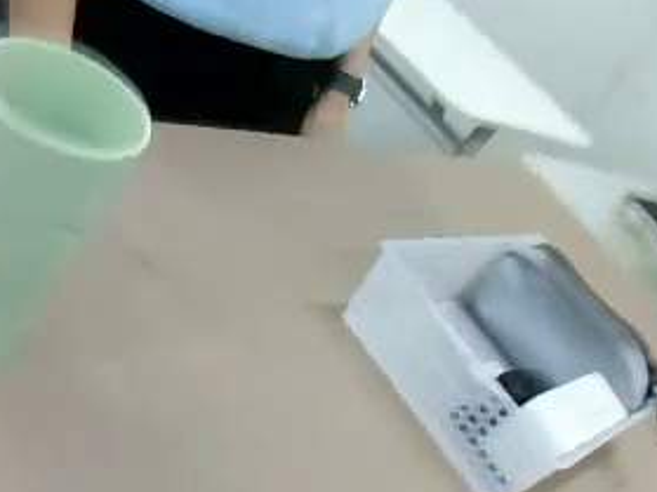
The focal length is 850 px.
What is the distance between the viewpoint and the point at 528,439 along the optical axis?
1.880 ft

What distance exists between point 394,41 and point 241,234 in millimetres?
845

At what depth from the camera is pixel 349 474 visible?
539 millimetres

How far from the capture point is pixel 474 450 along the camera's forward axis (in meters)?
0.60

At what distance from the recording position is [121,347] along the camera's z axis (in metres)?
0.50

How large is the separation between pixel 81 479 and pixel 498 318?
471 mm

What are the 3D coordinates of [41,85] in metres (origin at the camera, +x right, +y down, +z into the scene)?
(-0.135, -0.080, 0.390)

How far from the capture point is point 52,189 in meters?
0.35

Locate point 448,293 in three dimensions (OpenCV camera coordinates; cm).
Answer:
(11.2, 4.2, 78.6)

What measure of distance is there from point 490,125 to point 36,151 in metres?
1.17

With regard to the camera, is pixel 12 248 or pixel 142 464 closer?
pixel 12 248

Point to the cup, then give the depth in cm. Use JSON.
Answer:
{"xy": [12, 213], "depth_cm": 35.3}

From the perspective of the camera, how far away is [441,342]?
1.999ft

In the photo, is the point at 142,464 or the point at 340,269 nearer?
the point at 142,464

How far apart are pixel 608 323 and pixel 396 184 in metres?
0.28

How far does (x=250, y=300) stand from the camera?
61.5 centimetres

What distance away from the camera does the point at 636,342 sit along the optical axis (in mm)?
729

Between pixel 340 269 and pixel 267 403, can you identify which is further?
pixel 340 269
